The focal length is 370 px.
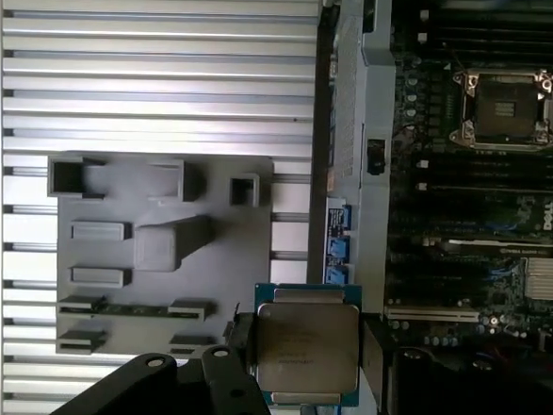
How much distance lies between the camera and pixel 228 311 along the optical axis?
381 mm

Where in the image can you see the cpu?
[306, 349]

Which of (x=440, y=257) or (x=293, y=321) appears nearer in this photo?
(x=293, y=321)

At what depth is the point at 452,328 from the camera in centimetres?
35.4

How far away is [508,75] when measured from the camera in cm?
35.0

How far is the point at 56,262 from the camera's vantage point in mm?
388

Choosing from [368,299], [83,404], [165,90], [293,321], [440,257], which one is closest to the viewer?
[83,404]

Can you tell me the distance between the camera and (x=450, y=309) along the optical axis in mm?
348

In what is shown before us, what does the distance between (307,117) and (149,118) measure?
0.16m

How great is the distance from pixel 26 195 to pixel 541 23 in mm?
536

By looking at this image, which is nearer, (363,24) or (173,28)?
(363,24)

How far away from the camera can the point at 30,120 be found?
384 mm

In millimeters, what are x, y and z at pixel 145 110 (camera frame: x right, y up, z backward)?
(-134, 99, -382)

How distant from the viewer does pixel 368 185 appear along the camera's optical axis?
20.7 cm

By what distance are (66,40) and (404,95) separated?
344 mm

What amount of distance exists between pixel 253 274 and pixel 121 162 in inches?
6.92

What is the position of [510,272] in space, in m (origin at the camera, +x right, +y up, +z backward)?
(0.228, -0.063, -0.357)

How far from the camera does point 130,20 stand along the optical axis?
1.245ft
